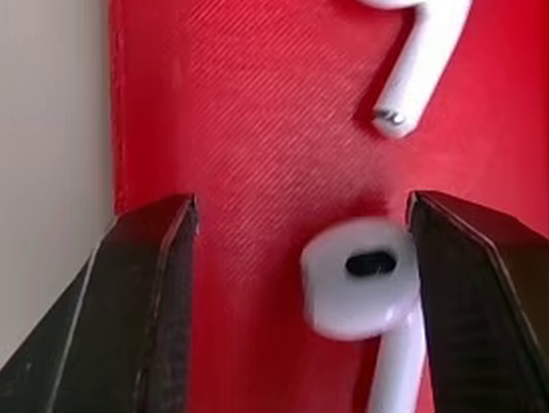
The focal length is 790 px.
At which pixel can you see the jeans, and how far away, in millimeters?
I'd need a view that shows the jeans, and this one doesn't.
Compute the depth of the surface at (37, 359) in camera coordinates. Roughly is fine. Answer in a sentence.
From the look of it, the surface at (37, 359) is 65 millimetres from the camera.
